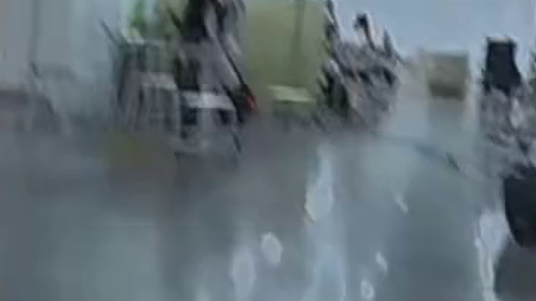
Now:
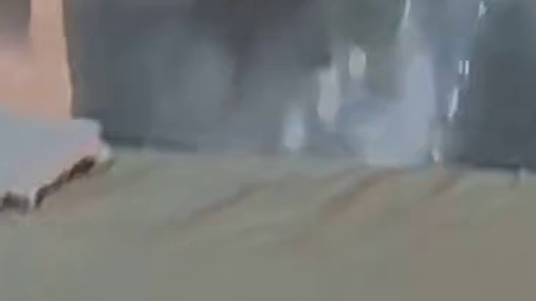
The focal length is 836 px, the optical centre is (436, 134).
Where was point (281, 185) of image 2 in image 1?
out of view
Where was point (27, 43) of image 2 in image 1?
out of view
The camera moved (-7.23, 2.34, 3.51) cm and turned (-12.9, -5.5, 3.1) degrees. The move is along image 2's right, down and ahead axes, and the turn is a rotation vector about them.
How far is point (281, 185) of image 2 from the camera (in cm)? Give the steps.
In image 1: out of view, so can't triangulate
Depth by eye ≈ 97.4 cm
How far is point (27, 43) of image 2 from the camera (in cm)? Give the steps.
In image 1: out of view, so can't triangulate
Depth by eye ≈ 387.5 cm
